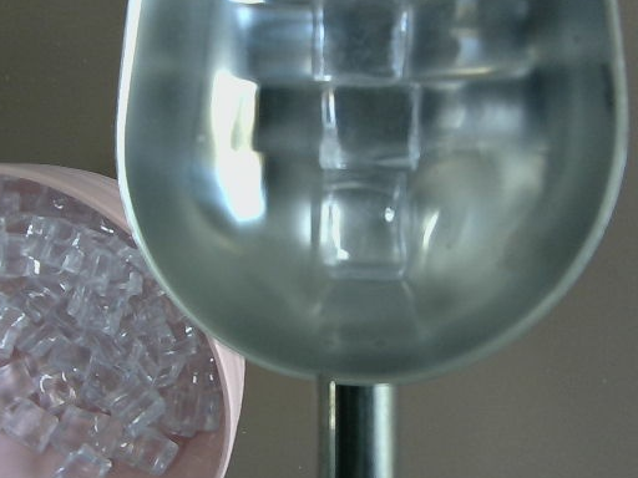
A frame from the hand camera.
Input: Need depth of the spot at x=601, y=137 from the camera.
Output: about 7.8 in
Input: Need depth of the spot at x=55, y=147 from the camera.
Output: about 12.9 in
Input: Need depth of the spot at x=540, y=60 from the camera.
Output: about 5.0 in
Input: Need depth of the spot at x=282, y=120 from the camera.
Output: about 5.2 in
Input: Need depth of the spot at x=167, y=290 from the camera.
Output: about 4.6 in
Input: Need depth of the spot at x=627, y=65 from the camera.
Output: about 10.0 in
